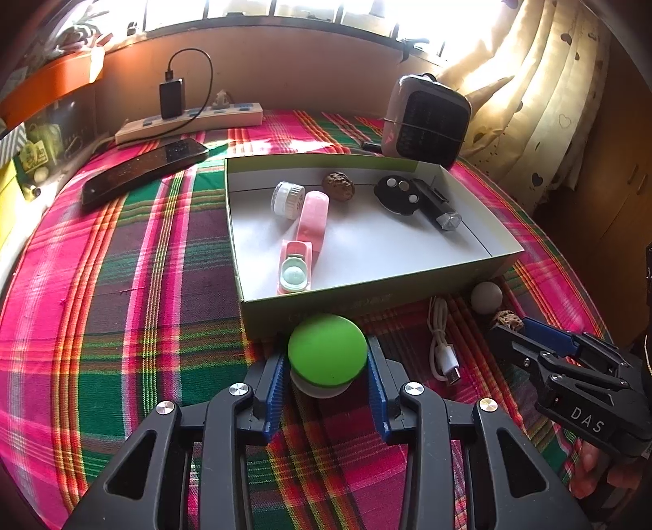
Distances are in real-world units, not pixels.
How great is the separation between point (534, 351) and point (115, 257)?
29.3cm

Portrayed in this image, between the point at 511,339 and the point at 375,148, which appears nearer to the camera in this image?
the point at 511,339

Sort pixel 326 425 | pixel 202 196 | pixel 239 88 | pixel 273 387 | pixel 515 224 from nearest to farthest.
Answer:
1. pixel 273 387
2. pixel 326 425
3. pixel 202 196
4. pixel 515 224
5. pixel 239 88

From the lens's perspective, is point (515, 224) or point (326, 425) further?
point (515, 224)

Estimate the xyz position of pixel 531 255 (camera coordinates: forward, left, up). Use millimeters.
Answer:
(251, -274, 29)

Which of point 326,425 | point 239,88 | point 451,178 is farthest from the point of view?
point 239,88

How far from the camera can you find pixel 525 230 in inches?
11.68

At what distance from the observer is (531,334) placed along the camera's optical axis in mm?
146

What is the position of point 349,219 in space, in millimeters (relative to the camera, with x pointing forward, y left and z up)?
(206, -20, 48)

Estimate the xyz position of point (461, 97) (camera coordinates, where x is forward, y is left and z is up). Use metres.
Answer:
(0.233, -0.180, 0.238)

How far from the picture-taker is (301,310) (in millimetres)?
116

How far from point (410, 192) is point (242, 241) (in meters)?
0.16

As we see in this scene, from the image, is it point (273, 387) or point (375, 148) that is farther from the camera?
point (375, 148)

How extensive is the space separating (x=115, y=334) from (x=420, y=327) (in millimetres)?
193

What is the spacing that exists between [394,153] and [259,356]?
0.29 metres

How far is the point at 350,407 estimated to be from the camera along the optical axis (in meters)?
0.11

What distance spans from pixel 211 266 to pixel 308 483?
139 mm

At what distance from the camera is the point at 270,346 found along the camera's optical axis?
12.8cm

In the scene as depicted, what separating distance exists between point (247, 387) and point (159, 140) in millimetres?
394

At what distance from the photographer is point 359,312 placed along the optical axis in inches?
5.48

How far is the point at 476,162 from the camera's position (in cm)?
61.9

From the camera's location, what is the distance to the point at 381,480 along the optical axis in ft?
0.30

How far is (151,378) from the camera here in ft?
0.33
